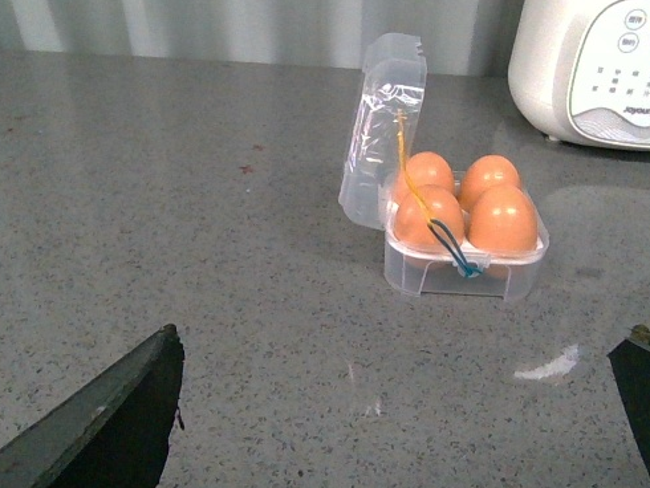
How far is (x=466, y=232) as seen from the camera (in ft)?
1.069

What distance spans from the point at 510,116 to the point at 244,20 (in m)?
0.379

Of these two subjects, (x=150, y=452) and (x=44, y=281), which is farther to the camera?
(x=44, y=281)

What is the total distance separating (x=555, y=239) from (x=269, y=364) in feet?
0.775

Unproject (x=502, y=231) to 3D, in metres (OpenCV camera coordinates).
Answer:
(0.103, -0.007, 0.303)

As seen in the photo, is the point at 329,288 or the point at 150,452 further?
the point at 329,288

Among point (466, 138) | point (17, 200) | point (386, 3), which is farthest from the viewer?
point (386, 3)

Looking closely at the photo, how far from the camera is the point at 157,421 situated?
3.57 inches

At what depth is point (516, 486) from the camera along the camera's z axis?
0.724 ft

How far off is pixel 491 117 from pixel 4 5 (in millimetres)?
669

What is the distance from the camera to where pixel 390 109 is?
0.272 metres

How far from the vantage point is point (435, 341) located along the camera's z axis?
0.958ft

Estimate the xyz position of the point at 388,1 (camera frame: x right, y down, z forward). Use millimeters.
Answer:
(84, -323, 694)

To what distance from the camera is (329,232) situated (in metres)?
0.382

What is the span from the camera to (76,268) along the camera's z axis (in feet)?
1.117

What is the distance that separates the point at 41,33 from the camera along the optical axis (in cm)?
75.2

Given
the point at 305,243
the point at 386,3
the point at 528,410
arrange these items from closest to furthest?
the point at 528,410
the point at 305,243
the point at 386,3

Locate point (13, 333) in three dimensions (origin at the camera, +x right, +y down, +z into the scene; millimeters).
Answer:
(-167, 48, 292)

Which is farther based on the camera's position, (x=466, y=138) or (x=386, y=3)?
(x=386, y=3)

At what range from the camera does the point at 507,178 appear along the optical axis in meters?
0.339

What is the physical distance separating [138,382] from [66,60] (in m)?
0.788

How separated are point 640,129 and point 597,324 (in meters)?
0.262

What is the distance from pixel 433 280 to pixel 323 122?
30.3 cm
